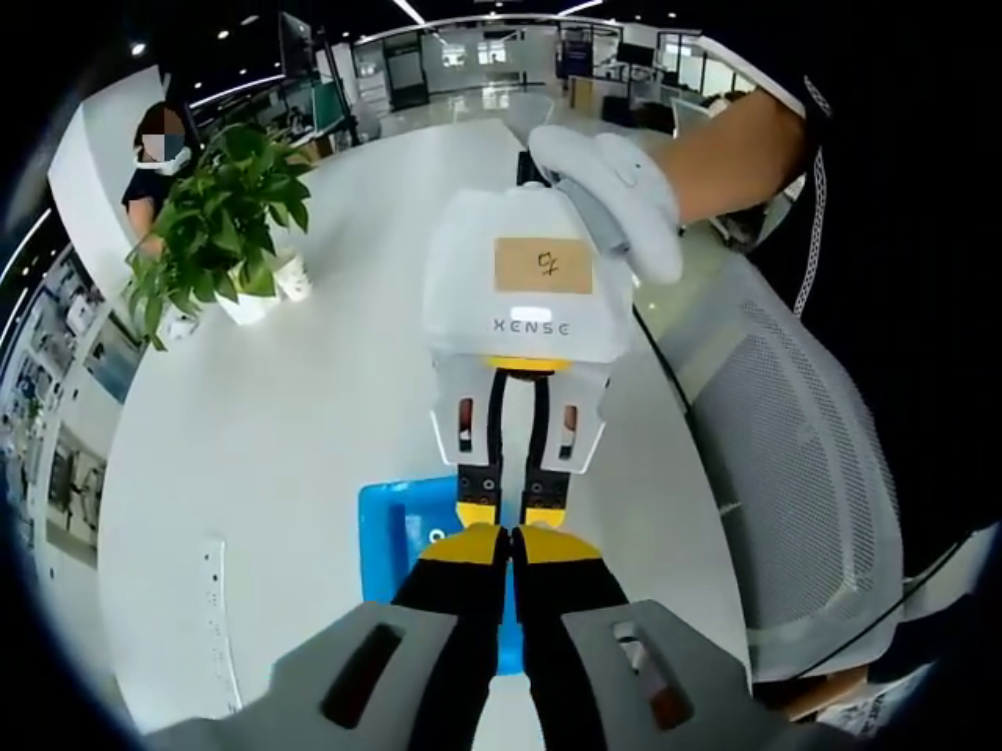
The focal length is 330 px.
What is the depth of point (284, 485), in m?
0.305
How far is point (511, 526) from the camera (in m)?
0.280
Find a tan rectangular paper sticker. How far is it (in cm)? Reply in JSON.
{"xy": [529, 265], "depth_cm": 8.1}
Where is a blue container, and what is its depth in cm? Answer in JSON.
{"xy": [401, 515], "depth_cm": 28.6}
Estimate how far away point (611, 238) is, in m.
0.085
